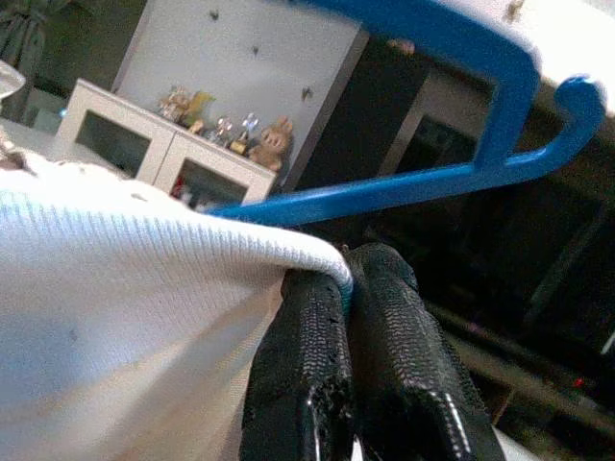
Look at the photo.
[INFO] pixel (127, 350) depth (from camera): 9.3 centimeters
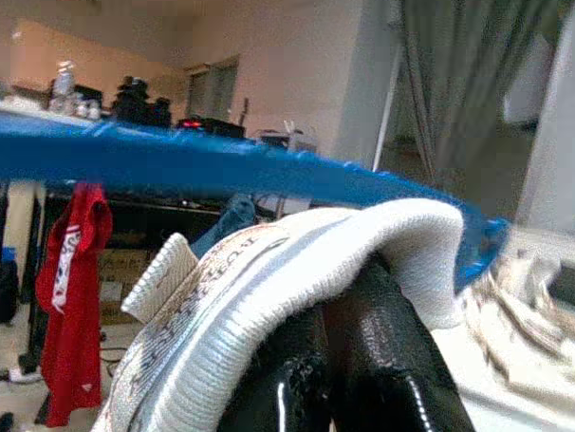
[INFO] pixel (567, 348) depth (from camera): 48.4 centimeters
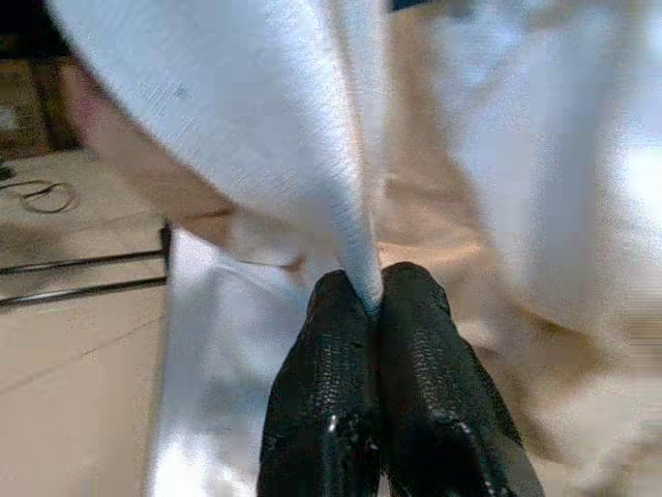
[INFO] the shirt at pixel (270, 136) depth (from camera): 7.2 centimeters
